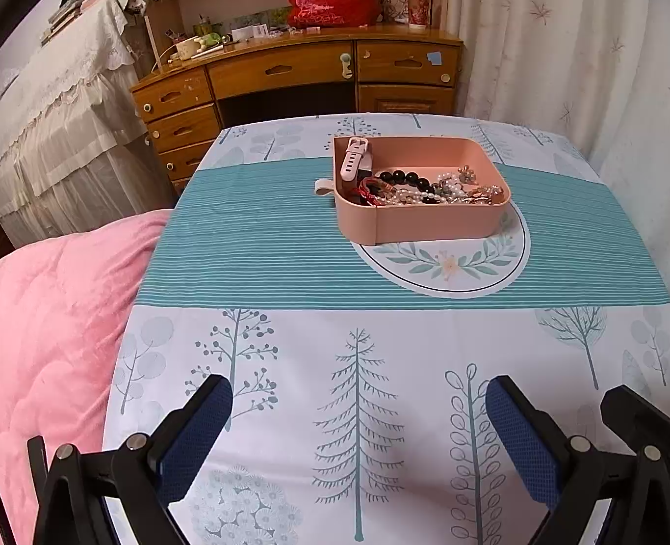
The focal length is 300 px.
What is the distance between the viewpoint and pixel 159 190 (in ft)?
3.897

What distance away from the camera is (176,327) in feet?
0.845

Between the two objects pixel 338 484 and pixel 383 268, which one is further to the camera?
pixel 383 268

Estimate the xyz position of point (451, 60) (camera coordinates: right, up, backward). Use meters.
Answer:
(0.364, 0.704, -0.756)

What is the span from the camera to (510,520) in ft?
0.435

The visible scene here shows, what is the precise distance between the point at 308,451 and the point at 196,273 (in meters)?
0.208

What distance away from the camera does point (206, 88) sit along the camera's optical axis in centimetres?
85.2

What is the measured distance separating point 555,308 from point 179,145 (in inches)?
50.58

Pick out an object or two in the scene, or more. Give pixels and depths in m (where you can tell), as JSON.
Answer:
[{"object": "wooden desk", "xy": [284, 73], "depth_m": 0.835}, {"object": "pink box", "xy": [426, 222], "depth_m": 0.266}, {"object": "white curtain", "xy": [627, 82]}, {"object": "teal striped band", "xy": [259, 254]}, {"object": "pink quilt", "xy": [38, 343]}, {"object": "pink watch", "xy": [353, 155], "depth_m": 0.295}]

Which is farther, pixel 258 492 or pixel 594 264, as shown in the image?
pixel 594 264

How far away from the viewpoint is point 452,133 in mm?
416

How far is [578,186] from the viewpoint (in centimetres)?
33.5

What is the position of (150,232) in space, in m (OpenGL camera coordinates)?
(-0.379, 0.086, -0.533)

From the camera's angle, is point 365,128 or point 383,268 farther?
point 365,128

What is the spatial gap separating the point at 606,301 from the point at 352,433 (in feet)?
0.962

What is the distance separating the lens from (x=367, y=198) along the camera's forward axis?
281 millimetres

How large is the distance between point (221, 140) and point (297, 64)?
1.865 feet

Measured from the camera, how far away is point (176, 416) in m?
0.077
